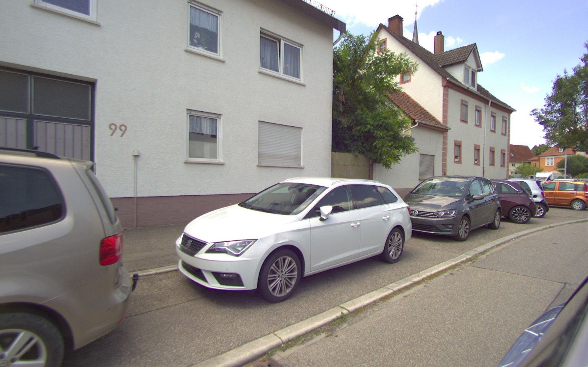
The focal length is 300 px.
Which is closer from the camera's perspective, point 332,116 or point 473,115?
point 332,116

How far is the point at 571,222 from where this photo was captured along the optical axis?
35.4ft

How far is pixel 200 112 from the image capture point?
853cm

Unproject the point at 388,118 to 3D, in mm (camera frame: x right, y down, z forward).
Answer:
(3999, -2397, 12323)

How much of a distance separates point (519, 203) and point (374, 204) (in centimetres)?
871

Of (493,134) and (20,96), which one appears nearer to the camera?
(20,96)

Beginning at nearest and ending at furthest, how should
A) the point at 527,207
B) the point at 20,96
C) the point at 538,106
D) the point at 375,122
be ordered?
the point at 20,96 < the point at 527,207 < the point at 375,122 < the point at 538,106

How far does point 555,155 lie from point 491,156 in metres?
71.2

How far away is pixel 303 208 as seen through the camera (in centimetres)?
401

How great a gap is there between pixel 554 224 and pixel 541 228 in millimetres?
1352

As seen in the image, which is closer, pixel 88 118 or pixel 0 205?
pixel 0 205

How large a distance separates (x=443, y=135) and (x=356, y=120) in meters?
7.71

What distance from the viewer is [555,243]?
713 cm

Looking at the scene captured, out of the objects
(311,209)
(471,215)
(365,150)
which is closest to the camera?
(311,209)

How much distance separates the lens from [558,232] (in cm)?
874

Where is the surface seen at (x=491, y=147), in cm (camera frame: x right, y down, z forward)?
(1544, -239, 2330)

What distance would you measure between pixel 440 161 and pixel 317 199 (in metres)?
16.2

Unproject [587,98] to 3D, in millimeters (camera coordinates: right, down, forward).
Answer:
(19089, -5013, 19514)

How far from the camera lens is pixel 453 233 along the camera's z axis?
282 inches

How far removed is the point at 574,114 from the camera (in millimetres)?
18662

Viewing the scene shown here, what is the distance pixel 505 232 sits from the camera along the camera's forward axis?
8.32m

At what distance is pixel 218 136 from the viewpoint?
897cm

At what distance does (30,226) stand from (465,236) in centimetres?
815
